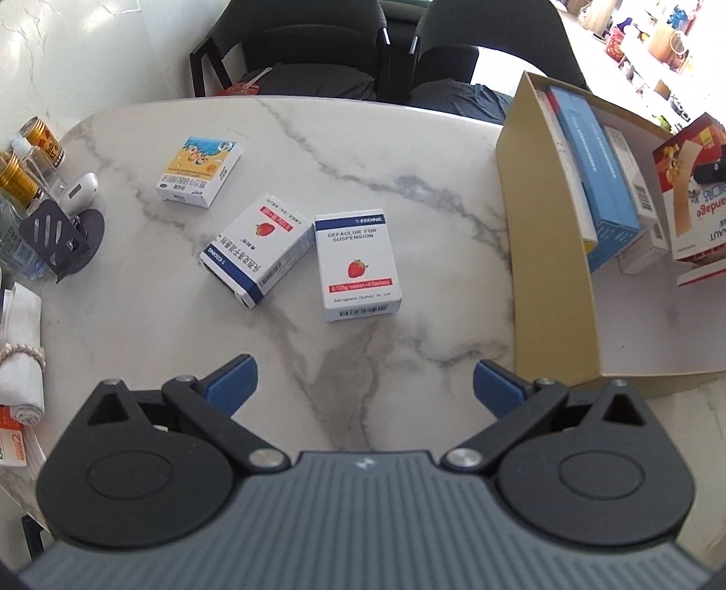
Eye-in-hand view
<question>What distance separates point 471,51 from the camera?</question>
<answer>It's about 83.9 cm away.</answer>
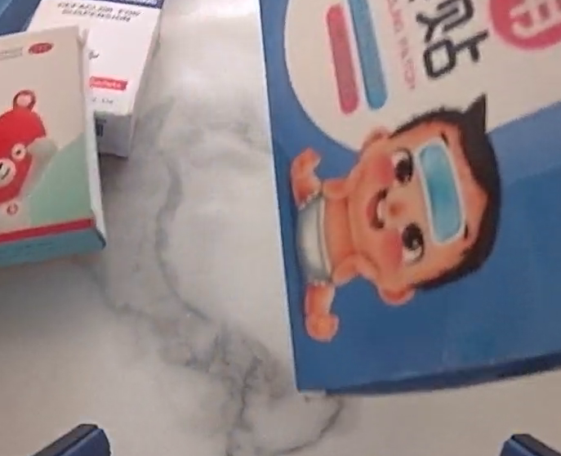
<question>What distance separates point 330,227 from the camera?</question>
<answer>It's about 13.8 cm away.</answer>
